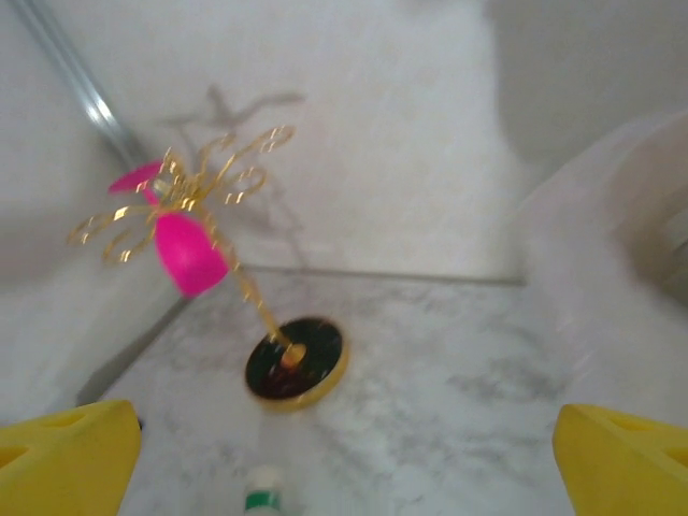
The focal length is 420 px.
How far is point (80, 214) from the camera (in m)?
0.732
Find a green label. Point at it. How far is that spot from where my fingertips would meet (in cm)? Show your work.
Where the fingertips would meet: at (346, 424), depth ≈ 9.3 cm
Green label: at (259, 499), depth ≈ 42.0 cm
Ahead = object depth - fingertip depth = 42.0 - 9.3 = 32.7 cm
Right of the fingertips ≈ -8.5 cm
Down from the fingertips ≈ 20.2 cm
Distance = √(ahead² + right² + down²) = √(32.7² + (-8.5)² + 20.2²) = 39.4 cm
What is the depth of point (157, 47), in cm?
59.7
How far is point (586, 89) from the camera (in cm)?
39.8
